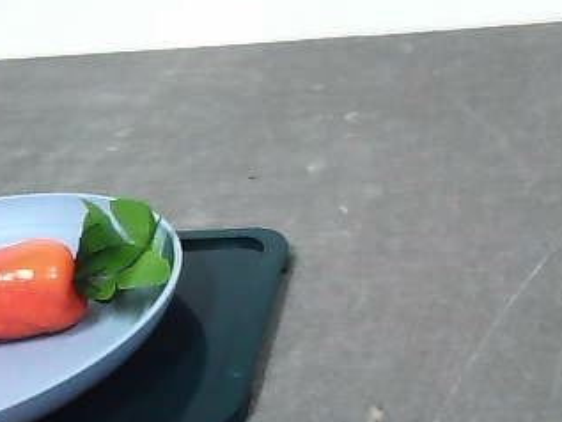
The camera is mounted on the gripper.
Input: Which is the more faraway one, the surface at (153, 369) or the surface at (366, 87)?
Output: Of the surface at (153, 369) and the surface at (366, 87), the one sitting further away is the surface at (366, 87).
Input: Estimate the camera's range to the surface at (15, 210). (in centimetres)
Output: The range from the camera to the surface at (15, 210) is 44.5 cm.
Input: Does the surface at (451, 390) lie farther from the camera than the surface at (13, 350)?
Output: no
